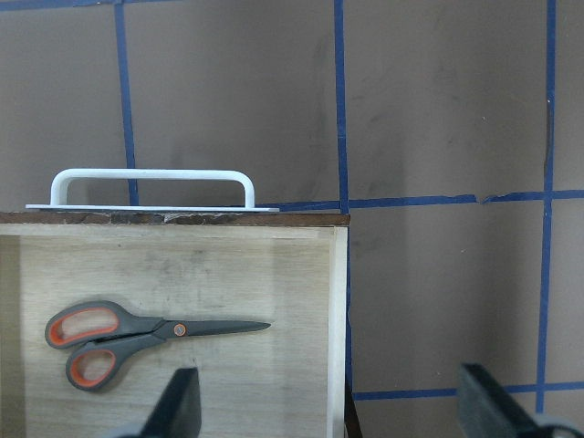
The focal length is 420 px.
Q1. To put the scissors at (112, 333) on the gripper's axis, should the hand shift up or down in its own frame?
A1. Move the gripper down.

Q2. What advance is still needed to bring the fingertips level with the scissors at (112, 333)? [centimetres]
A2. 21.4 centimetres.

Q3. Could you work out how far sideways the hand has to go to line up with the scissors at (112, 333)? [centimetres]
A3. Close to 17.5 centimetres to the left.

